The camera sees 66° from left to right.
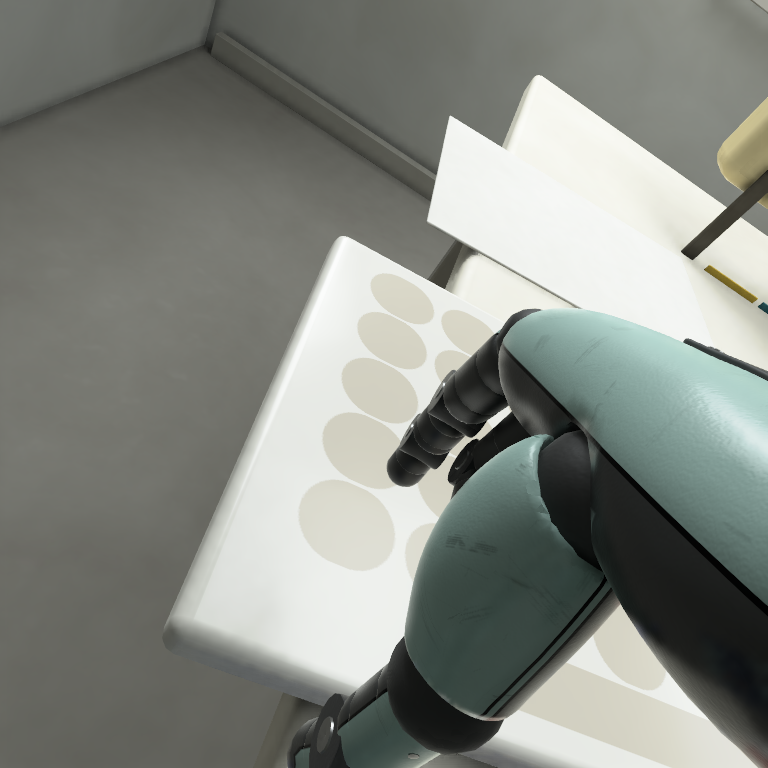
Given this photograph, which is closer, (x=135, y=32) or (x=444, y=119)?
(x=135, y=32)

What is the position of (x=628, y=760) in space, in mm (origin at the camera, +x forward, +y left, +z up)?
(276, -115, -176)

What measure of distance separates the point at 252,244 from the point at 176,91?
682 mm

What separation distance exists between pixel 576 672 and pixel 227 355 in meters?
1.135

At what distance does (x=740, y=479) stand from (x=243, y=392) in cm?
126.0

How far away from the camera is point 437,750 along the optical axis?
102mm

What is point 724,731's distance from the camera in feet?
0.208

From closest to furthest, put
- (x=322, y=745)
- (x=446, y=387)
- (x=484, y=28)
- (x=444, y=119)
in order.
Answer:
(x=322, y=745)
(x=446, y=387)
(x=484, y=28)
(x=444, y=119)

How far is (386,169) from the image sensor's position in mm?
2178

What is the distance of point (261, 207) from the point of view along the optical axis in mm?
1701

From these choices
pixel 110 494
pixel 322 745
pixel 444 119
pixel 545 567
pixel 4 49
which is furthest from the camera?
pixel 444 119

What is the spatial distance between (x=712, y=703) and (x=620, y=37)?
2.126 meters

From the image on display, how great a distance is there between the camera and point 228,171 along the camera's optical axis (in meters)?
1.732

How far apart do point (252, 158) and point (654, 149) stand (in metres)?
1.301

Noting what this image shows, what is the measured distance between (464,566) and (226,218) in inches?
64.64

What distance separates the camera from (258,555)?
25.3 cm

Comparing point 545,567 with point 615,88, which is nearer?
point 545,567

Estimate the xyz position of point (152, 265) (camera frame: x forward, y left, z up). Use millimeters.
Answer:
(1373, 539, 276)

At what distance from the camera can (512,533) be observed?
0.086m

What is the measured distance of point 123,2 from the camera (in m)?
1.575

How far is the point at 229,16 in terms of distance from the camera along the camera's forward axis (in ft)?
6.703

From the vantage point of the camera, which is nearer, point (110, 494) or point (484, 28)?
point (110, 494)

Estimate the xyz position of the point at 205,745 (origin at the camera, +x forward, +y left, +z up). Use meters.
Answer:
(0.860, 0.260, -0.527)
